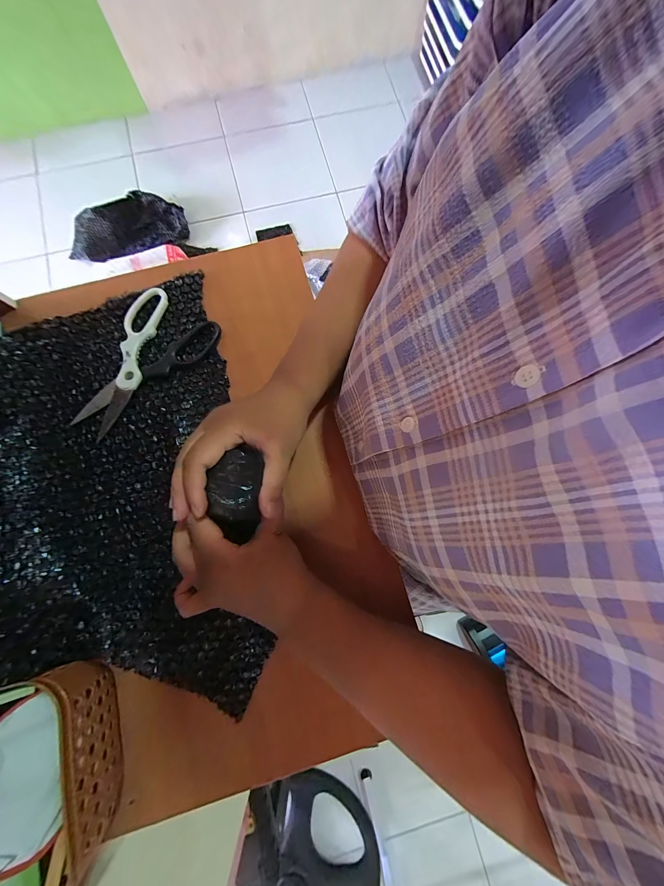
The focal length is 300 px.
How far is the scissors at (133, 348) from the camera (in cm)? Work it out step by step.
Opposite edges: (161, 288), (73, 426)
Real span across the line of sight: about 19.8 cm
Span in the image = sqrt((161 - 73)^2 + (426 - 288)^2) = 164 px
Distance from the camera = focal length * real span / span in the image = 300 * 19.8 / 164 = 36.2 cm
